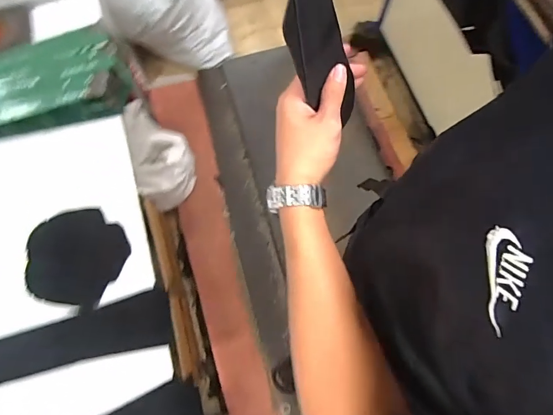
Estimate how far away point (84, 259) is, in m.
0.83
